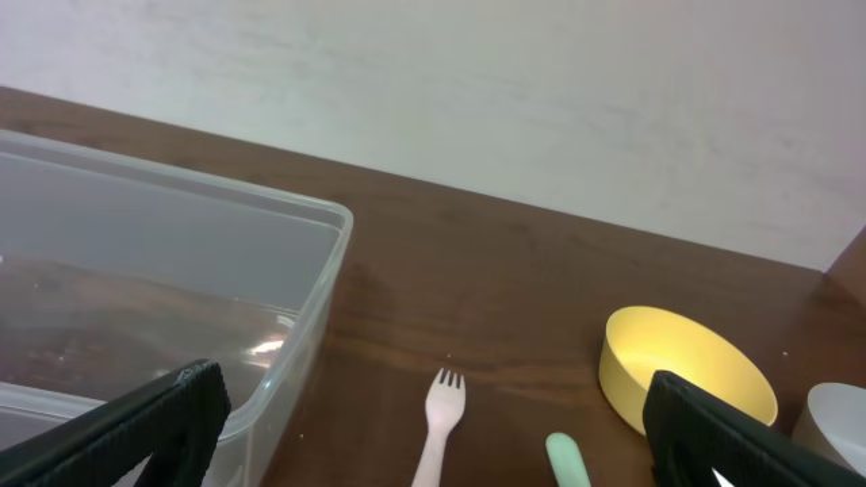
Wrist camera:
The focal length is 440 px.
My fingers vs the container @ 656,340: how far apart, left to right in mm?
Answer:
Right: 189 mm.
In this image, how far are the gripper's fingertips from the fork in mm?
Answer:
Around 213 mm.
Give the sideways, vertical and forward/back distances from the fingertips to the teal spoon. Answer in mm.
Answer:
Right: 85 mm, down: 167 mm, forward: 120 mm.
If the end effector travels 300 mm straight along where it's pointed, does it stop short of the container @ 656,340?
Answer:
No.
